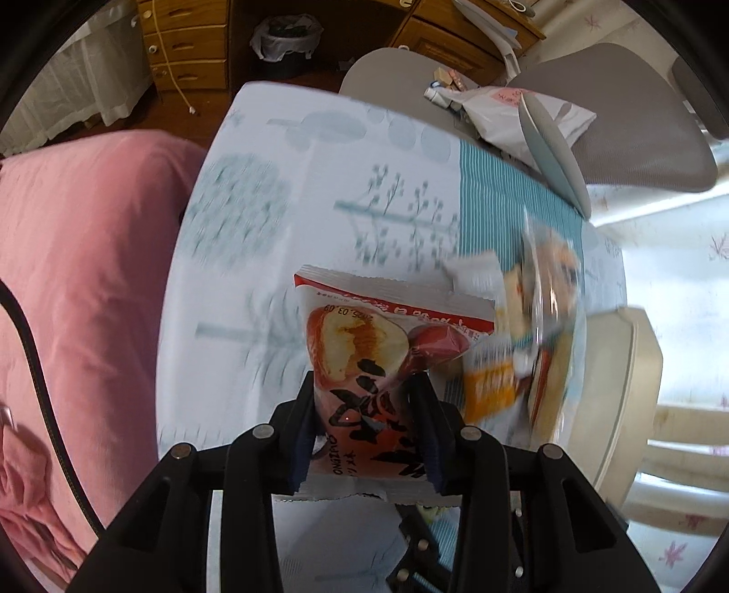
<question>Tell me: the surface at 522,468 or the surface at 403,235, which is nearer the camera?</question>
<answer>The surface at 522,468</answer>
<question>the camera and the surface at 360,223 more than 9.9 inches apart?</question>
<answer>No</answer>
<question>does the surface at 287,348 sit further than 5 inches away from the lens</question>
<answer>Yes</answer>
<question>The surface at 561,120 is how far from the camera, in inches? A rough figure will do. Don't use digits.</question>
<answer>Thirteen inches</answer>
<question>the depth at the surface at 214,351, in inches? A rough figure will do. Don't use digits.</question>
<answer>Six inches</answer>
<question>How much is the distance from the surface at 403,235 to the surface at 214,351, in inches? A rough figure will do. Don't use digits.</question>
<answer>Six inches</answer>
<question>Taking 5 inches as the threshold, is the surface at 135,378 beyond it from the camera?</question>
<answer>Yes</answer>
